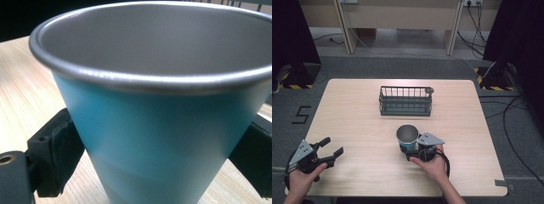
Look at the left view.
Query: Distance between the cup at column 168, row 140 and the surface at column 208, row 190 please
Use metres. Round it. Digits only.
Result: 0.11
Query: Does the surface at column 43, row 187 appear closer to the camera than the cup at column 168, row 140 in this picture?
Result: nope
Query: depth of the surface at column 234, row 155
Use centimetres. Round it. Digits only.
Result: 8
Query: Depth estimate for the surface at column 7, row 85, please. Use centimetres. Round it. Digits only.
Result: 25
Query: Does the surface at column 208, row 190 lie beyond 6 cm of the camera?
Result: yep
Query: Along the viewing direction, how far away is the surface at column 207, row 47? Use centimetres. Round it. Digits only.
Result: 8
